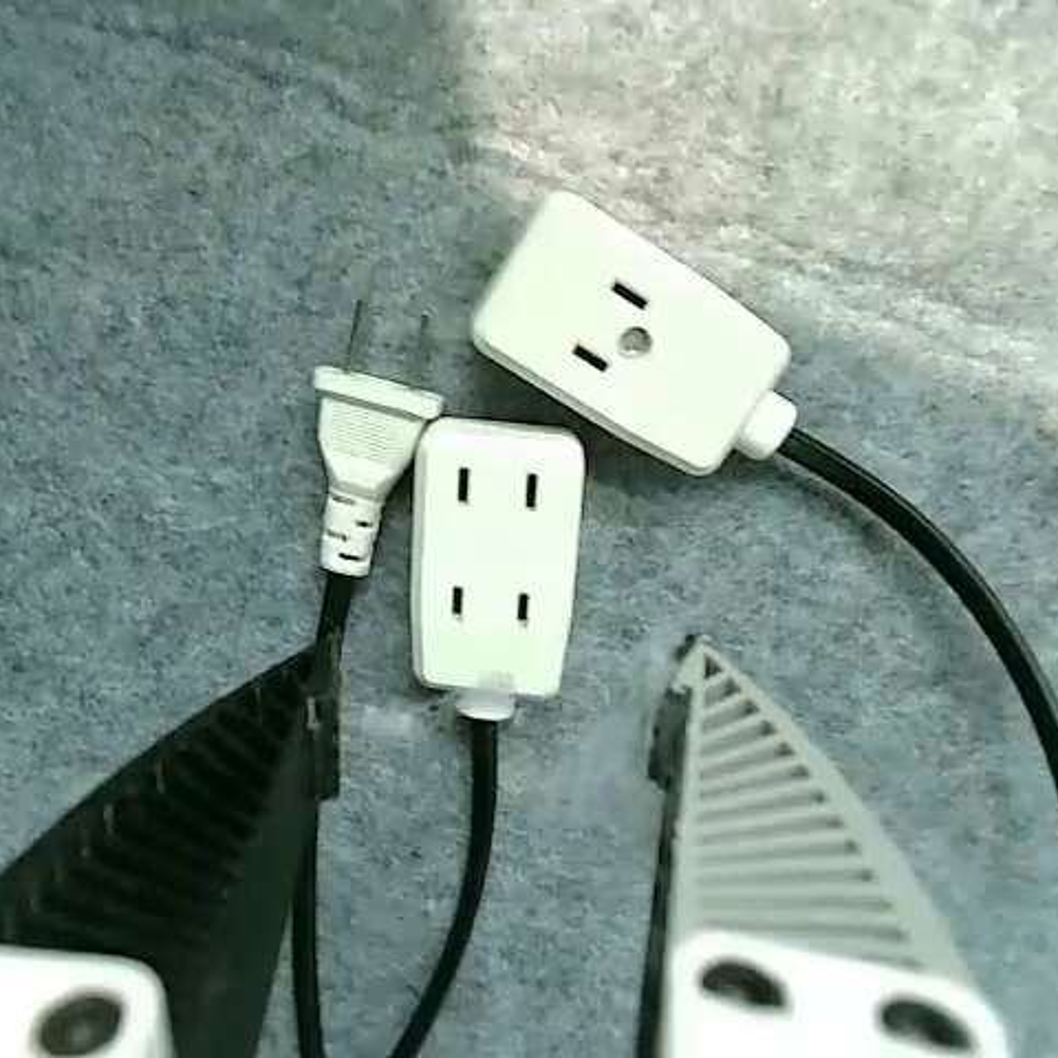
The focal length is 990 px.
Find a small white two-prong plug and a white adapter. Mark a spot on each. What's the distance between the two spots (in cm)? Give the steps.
Small white two-prong plug: at (373, 417), depth: about 18.7 cm
White adapter: at (589, 314), depth: about 16.5 cm
Offset across the image: about 3.9 cm
Depth offset = 18.7 - 16.5 = 2.2 cm
Total distance = sqrt(offset across the image^2 + depth offset^2) = sqrt(3.9^2 + 2.2^2) = 4.5 cm
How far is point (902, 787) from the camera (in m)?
0.19
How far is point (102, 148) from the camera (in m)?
0.19
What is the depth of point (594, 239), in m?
0.16
